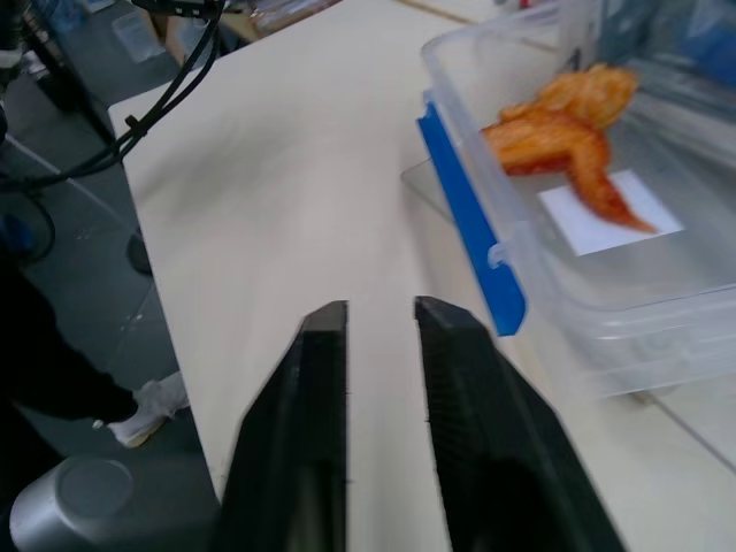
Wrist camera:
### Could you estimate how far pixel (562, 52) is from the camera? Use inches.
11.5 in

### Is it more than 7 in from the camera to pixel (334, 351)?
No

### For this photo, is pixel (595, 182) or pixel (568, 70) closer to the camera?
Pixel (595, 182)

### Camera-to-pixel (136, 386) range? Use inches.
41.3 in

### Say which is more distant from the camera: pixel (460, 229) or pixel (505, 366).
Pixel (460, 229)

